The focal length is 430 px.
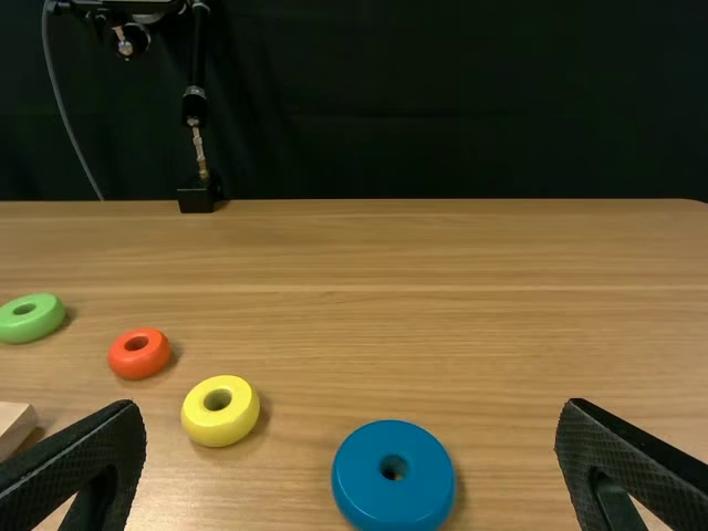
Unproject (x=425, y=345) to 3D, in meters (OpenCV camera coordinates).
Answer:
(0.063, 0.063, 0.346)

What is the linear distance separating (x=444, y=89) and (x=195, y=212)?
1.350 feet

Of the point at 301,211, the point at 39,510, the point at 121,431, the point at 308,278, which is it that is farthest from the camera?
the point at 301,211

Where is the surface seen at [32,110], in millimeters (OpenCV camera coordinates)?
(-499, -250, 674)

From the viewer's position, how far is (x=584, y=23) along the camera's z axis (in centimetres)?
60.1

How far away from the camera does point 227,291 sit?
0.42 meters

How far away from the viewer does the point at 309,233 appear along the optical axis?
20.72 inches

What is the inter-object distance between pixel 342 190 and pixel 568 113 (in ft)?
1.23

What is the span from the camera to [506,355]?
33.4 centimetres

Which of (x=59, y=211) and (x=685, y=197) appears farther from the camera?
(x=685, y=197)

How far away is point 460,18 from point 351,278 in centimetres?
43.1

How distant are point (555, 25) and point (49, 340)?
28.59 inches

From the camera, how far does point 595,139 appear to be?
0.68m

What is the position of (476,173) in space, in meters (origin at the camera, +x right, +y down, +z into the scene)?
(0.215, -0.157, 0.712)

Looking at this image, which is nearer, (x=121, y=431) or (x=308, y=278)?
(x=121, y=431)

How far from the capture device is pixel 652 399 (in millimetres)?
293

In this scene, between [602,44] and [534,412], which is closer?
[534,412]

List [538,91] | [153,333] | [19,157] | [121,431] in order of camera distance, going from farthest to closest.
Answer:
[19,157]
[538,91]
[153,333]
[121,431]

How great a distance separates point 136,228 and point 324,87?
34.4cm

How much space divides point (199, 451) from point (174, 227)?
13.97 inches

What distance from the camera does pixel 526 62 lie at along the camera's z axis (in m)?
0.63

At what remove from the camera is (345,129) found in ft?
2.25

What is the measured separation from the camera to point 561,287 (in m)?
0.41
